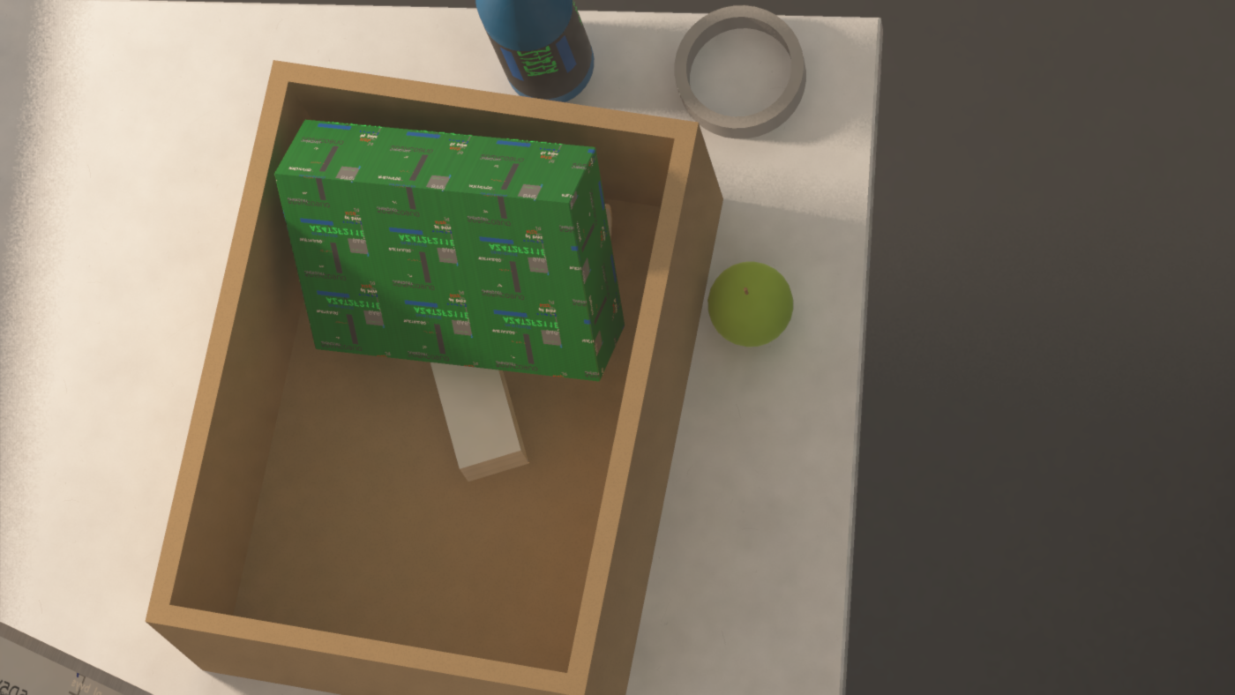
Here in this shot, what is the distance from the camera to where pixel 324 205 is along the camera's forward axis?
2692 mm

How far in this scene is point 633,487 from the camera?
265.4 cm

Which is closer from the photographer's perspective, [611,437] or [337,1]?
[611,437]

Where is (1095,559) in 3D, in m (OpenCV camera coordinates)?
(0.431, 0.192, 3.584)

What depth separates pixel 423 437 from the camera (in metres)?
2.823

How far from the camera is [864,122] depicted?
2848 mm

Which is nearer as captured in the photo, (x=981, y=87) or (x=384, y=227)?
(x=384, y=227)

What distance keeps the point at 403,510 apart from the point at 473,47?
0.350 meters

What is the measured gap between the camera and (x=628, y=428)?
8.634 feet

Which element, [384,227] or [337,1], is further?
[337,1]

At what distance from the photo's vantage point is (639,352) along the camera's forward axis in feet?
8.678

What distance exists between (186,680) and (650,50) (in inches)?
22.19

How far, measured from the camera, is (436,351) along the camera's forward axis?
2.754m

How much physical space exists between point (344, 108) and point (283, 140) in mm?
52

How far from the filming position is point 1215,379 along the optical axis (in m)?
3.615

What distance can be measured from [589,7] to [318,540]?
109.6cm

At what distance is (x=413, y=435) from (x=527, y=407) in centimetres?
8.4

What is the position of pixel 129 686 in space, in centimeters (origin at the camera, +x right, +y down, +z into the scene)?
(-33.7, 23.4, 274.3)

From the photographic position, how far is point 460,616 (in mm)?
2784

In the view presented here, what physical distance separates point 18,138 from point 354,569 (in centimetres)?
42.1

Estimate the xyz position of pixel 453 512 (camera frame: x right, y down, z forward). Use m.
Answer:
(-0.116, 0.117, 2.805)
